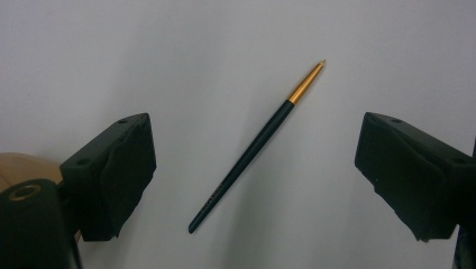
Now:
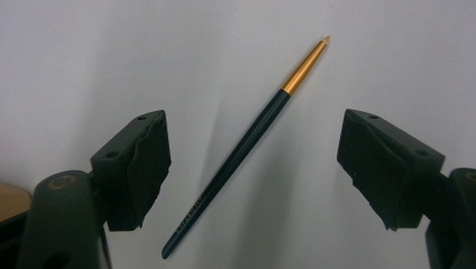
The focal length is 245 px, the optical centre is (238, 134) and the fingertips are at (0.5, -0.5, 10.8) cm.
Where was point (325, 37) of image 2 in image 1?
[322, 60]
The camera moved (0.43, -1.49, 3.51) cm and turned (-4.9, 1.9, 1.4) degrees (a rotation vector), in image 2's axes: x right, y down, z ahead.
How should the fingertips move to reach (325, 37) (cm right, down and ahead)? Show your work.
Match in image 1: (322, 60)
Lens distortion: small
Without the rotation = (322, 60) rotated by (4.9, -1.9, -1.4) degrees = (313, 35)
Parallax in x = 313 - 325 = -12 px
Pixels from centre = 313 - 238 = 75 px
Depth = (focal length * move right - pixels from centre * move ahead) / parallax = (245 * 0.43 - 75 * 3.51) / (-12) = (105.35 - 263.25) / (-12) = -157.9 / (-12) = 13.2 cm
Right of the camera = (x - centre x) * depth / focal length = (325 - 238) * 13.2 / 245 = 4.7 cm
Down from the camera = (y - centre y) * depth / focal length = (37 - 134) * 13.2 / 245 = -5.2 cm
Offset = (right, down, depth) - fingertips = (4.7, -5.2, 13.2) - (0.5, -0.5, 10.8) = (4.2, -4.7, 2.4) cm
Is that point where the fingertips would close? no
